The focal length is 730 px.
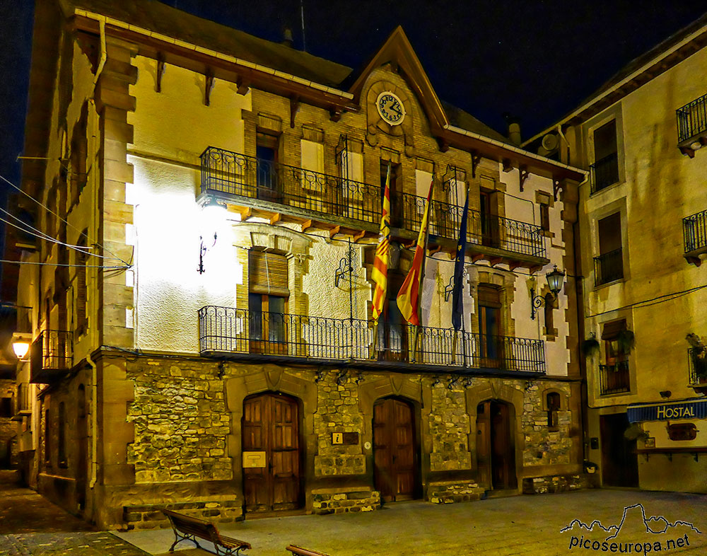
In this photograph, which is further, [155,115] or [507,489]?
[507,489]

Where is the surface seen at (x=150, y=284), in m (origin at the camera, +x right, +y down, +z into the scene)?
(-3.86, 0.13, 13.85)

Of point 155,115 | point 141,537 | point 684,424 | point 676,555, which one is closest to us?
point 676,555

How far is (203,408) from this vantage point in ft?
45.8

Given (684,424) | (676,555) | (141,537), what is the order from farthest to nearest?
(684,424) > (141,537) > (676,555)

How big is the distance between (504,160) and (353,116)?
16.3ft

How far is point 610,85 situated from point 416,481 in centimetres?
1227

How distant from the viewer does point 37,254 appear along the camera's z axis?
76.1 ft

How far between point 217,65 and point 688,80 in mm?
11600

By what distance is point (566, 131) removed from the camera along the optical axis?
2206cm

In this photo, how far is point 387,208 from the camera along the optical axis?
16156 mm

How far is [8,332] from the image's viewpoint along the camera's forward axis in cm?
3353

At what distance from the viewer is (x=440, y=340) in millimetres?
17672

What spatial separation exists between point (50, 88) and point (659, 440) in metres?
18.6

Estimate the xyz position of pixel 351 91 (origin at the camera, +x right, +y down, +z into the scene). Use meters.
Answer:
(-0.06, -4.37, 17.12)

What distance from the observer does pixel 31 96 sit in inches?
803

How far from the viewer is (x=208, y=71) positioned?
15.1m

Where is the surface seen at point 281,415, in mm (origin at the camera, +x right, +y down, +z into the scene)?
(-1507, 2888, 15328)

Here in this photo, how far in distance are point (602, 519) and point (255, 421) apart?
22.7 feet

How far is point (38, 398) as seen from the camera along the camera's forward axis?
66.0 feet

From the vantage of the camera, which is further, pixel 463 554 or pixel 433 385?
pixel 433 385

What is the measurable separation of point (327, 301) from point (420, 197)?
155 inches

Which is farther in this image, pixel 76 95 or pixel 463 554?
pixel 76 95
